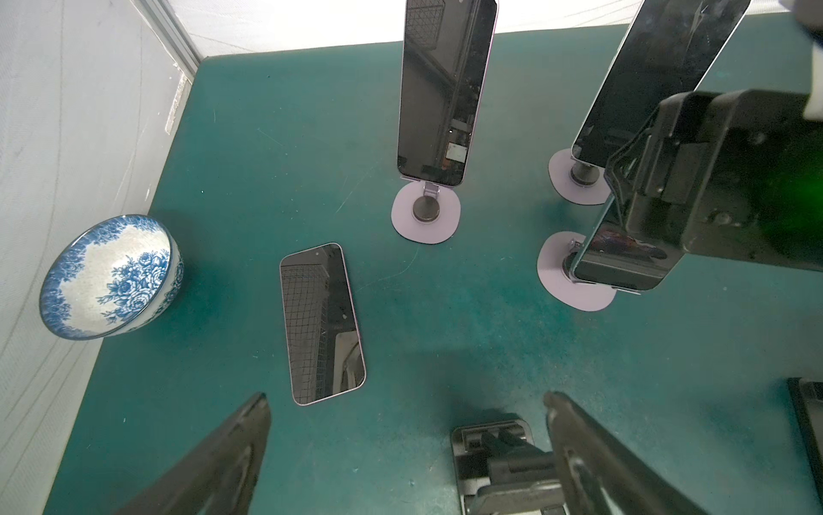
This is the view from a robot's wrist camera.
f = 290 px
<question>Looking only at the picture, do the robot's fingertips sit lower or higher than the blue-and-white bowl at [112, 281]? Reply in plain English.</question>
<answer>The robot's fingertips are lower in the picture.</answer>
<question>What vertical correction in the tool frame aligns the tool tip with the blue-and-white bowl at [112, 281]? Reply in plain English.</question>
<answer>The up/down offset of the blue-and-white bowl at [112, 281] from the tool axis, in the gripper's own frame, is 3.3 inches down.</answer>
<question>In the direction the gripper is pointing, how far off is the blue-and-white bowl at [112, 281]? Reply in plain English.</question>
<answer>In the gripper's forward direction, the gap from the tips to the blue-and-white bowl measures 7.9 inches.</answer>
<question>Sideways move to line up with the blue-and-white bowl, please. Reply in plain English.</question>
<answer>I need to move sideways to line up with the blue-and-white bowl, and the move is 12.6 inches left.</answer>
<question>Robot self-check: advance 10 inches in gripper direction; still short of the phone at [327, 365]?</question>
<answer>no</answer>
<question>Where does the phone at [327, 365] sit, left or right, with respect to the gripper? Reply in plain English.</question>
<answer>The phone at [327, 365] lies to the gripper's left.</answer>
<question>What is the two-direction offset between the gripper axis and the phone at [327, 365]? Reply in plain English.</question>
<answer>In the gripper's frame, pointing the fingers straight at the phone at [327, 365] calls for a shift of 3.0 inches left and 5.2 inches down.</answer>
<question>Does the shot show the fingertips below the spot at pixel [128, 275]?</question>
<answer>Yes.</answer>
